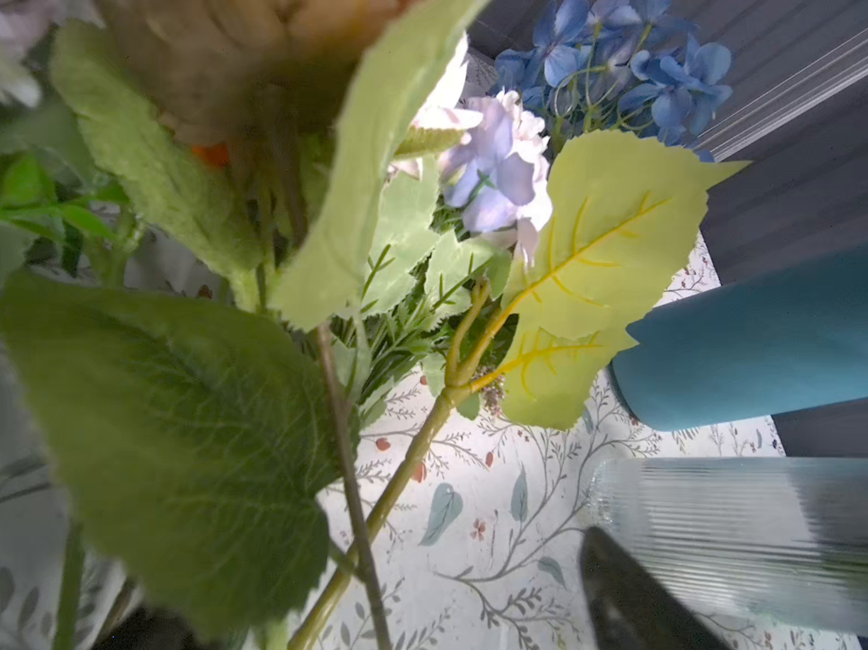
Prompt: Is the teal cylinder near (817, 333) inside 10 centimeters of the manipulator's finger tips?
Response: no

